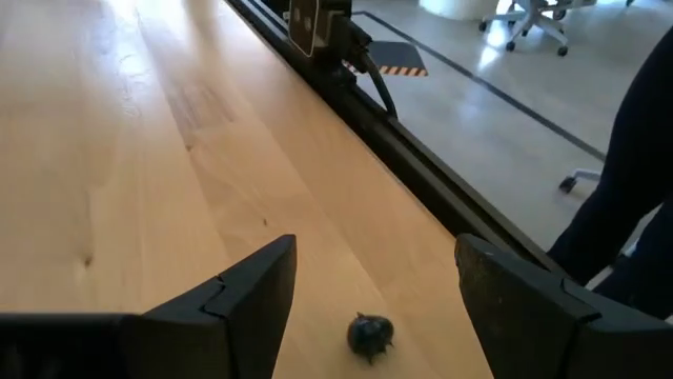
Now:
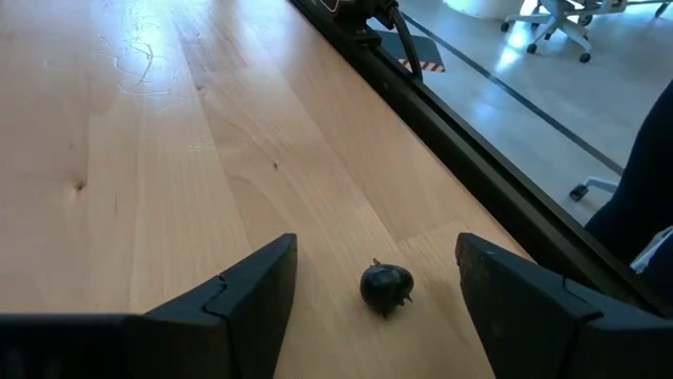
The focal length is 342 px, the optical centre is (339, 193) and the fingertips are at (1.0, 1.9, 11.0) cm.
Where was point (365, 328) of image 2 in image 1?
[353, 372]
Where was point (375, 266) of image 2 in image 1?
[359, 319]
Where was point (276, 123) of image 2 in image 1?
[263, 178]
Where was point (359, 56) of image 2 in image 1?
[337, 98]
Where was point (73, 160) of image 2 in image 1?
[78, 236]
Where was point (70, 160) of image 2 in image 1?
[76, 236]
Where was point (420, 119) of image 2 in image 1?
[397, 159]
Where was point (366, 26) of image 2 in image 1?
[341, 67]
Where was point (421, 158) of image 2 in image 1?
[399, 200]
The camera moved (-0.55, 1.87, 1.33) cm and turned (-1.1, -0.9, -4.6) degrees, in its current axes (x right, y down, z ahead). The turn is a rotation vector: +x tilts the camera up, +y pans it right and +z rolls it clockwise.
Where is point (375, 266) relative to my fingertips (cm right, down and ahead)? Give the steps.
In image 1: (359, 319)
Lens distortion: small
Corrected for the turn = (359, 319) rotated by (1.1, 0.9, 4.6) degrees = (354, 313)
Parallax in y = 313 − 266 = 47 px
Pixels from centre = 313 − 193 = 120 px
Depth = (focal length × move down − pixels from centre × move ahead) ÷ parallax = (342 × 1.87 − 120 × 1.33) ÷ 47 = (639.54 − 159.6) ÷ 47 = 479.94 ÷ 47 = 10.2 cm
Right of the camera = (x − centre x) × depth ÷ focal length = (375 − 339) × 10.2 ÷ 342 = 1.1 cm
Down from the camera = (y − centre y) × depth ÷ focal length = (266 − 193) × 10.2 ÷ 342 = 2.2 cm
From the fingertips = (right, down, depth) − fingertips = (1.1, 2.2, 10.2) − (1.0, 1.9, 11.0) = (0.1, 0.3, -0.8) cm
Would closing now pinch that exact spot? yes
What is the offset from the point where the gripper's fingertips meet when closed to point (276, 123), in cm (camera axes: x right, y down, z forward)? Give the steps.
In image 1: (263, 178)
Lens distortion: small
Corrected for the turn = (263, 178) rotated by (1.1, 0.9, 4.6) degrees = (270, 166)
Parallax in y = 166 − 123 = 43 px
Pixels from centre = 166 − 193 = -27 px
Depth = (focal length × move down − pixels from centre × move ahead) ÷ parallax = (342 × 1.87 − (-27) × 1.33) ÷ 43 = (639.54 − (-35.91)) ÷ 43 = 675.45 ÷ 43 = 15.7 cm
Right of the camera = (x − centre x) × depth ÷ focal length = (276 − 339) × 15.7 ÷ 342 = -2.9 cm
Down from the camera = (y − centre y) × depth ÷ focal length = (123 − 193) × 15.7 ÷ 342 = -3.2 cm
From the fingertips = (right, down, depth) − fingertips = (-2.9, -3.2, 15.7) − (1.0, 1.9, 11.0) = (-3.9, -5.1, 4.7) cm
Would closing now pinch that exact spot? no
